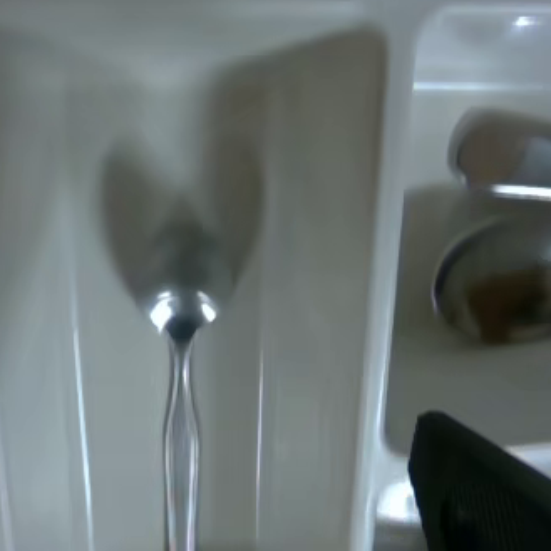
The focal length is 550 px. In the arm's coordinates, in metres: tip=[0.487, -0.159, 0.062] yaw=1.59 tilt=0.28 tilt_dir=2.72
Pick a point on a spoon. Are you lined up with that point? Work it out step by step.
Spoon: at (190, 275)
Going straight down, the gripper lands at: (174, 324)
Gap right in the image ~ 0.004 m
Gap up in the image ~ 0.014 m
Image right, in the arm's axes = (cos(yaw), sin(yaw)) = (cos(1.59), sin(1.59)) = (-0.019, 1.000)
Image up, in the arm's axes = (-sin(yaw), cos(yaw)) = (-1.000, -0.019)
Move = gap right * image right + gap up * image up = 0.004 * (-0.019, 1.000) + 0.014 * (-1.000, -0.019) = (-0.014, 0.004) m
Goal = tip + move = (0.487, -0.159) + (-0.014, 0.004) = (0.473, -0.155) m
Length of the move = sqrt((-0.014)**2 + 0.004**2) = 0.015 m
Lined up (within 0.02 m)? 0.015 < 0.02, so yes
